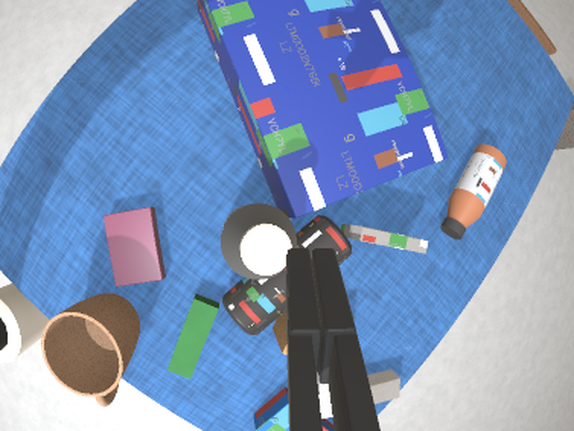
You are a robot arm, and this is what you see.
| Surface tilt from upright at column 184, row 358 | 90° |
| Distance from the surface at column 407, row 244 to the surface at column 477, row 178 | 13.7 cm |
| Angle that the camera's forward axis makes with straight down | 10° |
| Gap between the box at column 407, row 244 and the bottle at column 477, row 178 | 4.8 cm |
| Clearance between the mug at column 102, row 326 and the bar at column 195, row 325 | 4.0 cm |
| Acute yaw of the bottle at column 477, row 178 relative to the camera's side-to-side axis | 55° |
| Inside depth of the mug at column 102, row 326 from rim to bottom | 8.9 cm |
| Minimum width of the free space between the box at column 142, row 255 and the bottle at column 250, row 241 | 6.8 cm |
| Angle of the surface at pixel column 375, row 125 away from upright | 90° |
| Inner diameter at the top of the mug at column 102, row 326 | 7.7 cm |
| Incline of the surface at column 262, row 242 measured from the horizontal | 0° |
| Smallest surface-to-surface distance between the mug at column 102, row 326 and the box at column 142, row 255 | 1.2 cm |
